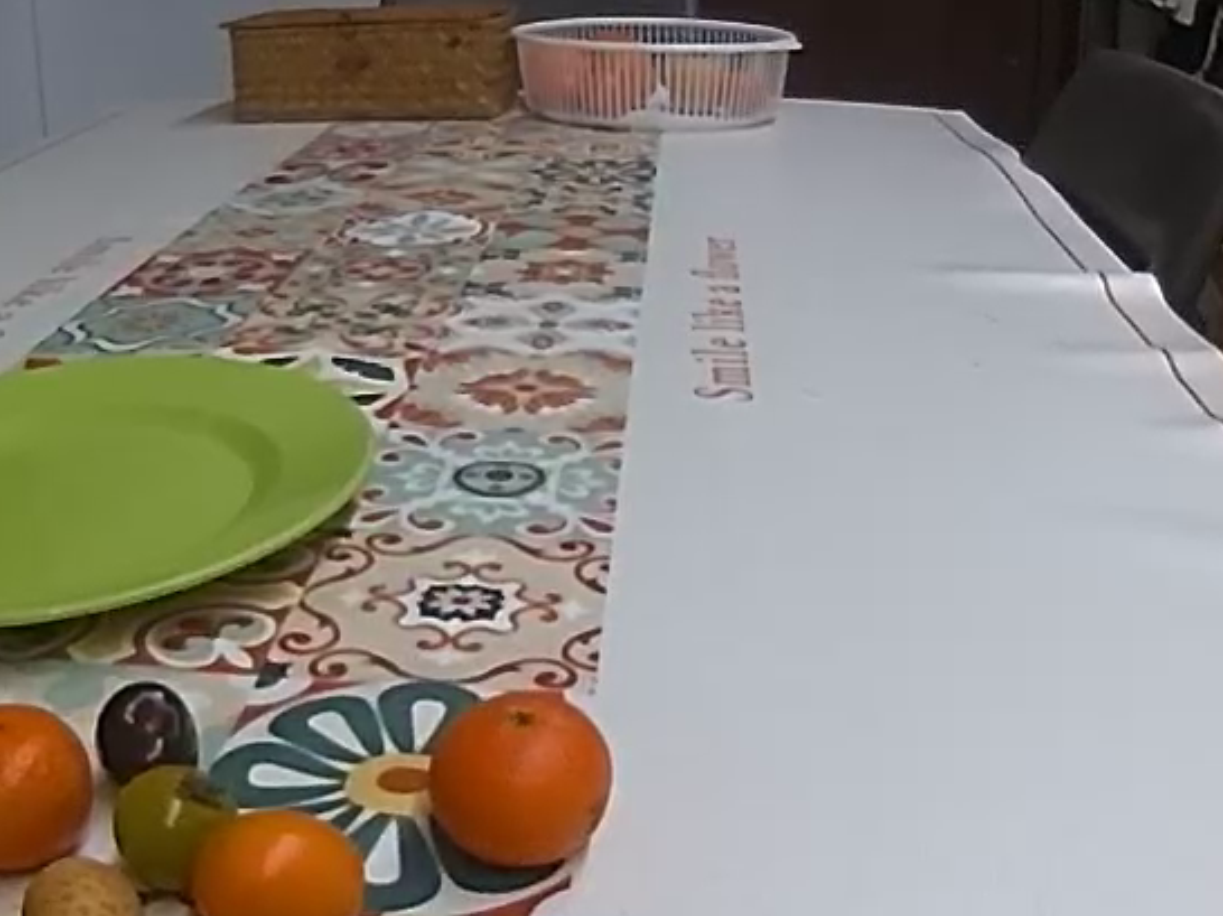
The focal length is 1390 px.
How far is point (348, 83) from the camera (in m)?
1.19
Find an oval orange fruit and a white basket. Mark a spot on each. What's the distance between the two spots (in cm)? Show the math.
Oval orange fruit: at (10, 778), depth ≈ 29.3 cm
White basket: at (594, 70), depth ≈ 113.7 cm
Difference across the image ≈ 54.5 cm
Depth difference = 113.7 - 29.3 = 84.4 cm
Straight-line distance = √(difference across the image² + depth difference²) = √(54.5² + 84.4²) = 100.5 cm
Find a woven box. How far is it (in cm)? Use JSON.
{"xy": [334, 59], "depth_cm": 118.3}
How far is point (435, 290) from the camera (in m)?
0.70
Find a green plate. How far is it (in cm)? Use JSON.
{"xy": [97, 484], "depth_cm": 48.5}
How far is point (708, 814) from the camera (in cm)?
32.2
